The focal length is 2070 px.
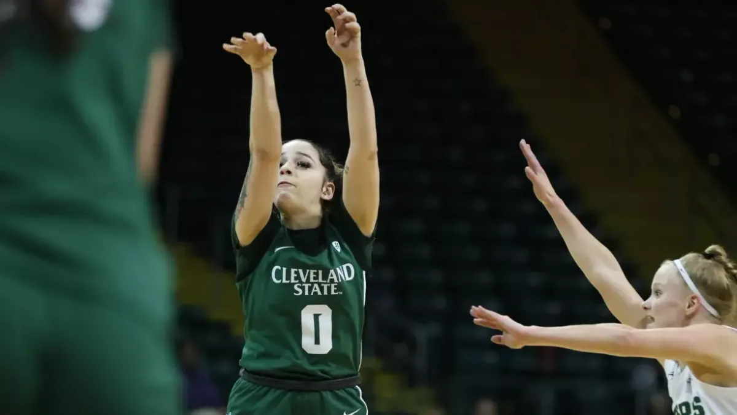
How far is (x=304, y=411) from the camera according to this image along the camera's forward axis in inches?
266

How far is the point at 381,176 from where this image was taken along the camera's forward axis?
83.5 feet

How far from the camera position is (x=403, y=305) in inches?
867

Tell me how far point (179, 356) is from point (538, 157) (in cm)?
1142

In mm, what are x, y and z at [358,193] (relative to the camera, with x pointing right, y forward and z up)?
(-35, 7148, 47)

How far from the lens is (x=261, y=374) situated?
6910 mm

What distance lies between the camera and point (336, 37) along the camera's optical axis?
6.91 metres

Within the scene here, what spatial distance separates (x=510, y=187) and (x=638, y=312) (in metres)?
17.9

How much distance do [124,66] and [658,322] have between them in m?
4.80

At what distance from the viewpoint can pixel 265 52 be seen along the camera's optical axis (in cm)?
642

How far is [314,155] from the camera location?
7.56 m

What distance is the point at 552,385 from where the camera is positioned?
19766 mm

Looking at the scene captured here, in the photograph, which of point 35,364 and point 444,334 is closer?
point 35,364

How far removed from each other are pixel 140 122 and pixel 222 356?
16.5 meters

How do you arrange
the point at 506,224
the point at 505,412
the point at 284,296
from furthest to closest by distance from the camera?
the point at 506,224 > the point at 505,412 > the point at 284,296

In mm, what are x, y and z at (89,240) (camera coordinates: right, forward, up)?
(-381, 2832, -45)

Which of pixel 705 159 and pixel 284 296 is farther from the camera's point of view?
pixel 705 159

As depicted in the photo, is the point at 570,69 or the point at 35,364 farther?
the point at 570,69

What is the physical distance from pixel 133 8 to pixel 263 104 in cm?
364

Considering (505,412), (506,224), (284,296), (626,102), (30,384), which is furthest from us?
(626,102)

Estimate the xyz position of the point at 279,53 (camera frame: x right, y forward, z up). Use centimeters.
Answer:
(-120, 2781, 206)

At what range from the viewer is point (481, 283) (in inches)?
901

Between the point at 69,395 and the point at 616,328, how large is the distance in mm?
4160
